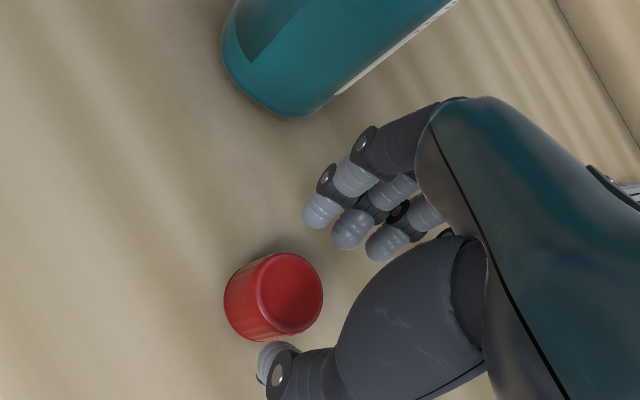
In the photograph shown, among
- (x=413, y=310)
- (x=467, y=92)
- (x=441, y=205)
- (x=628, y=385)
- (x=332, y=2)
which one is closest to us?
(x=628, y=385)

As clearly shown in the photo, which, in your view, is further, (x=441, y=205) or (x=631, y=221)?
(x=441, y=205)

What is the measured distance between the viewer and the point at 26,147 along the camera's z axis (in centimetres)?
19.0

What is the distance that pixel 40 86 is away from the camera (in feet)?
0.658

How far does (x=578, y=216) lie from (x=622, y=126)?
558 mm

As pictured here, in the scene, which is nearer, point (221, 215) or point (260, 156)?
point (221, 215)

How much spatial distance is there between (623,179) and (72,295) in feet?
1.707

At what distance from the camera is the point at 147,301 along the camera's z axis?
198 mm

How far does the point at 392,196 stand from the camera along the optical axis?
200 mm

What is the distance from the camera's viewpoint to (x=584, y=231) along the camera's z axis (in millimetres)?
81

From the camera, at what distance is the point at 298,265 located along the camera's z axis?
0.696 feet

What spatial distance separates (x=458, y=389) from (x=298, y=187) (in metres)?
0.147

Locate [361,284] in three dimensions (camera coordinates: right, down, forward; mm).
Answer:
(22, 45, 265)

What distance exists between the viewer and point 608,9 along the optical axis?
0.523 m

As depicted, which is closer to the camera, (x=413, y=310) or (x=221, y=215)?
(x=413, y=310)

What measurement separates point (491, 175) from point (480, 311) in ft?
0.094

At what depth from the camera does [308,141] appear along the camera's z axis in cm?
27.5

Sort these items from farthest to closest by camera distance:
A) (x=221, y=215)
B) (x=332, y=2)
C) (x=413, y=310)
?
(x=221, y=215), (x=332, y=2), (x=413, y=310)

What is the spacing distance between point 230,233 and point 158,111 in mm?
65

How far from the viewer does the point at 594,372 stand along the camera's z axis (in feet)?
0.223

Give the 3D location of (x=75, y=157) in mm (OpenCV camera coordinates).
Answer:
(-98, -17, 200)

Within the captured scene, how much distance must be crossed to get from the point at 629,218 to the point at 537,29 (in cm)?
48.3

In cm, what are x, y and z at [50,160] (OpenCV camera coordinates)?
(-10.5, -1.5, 19.4)
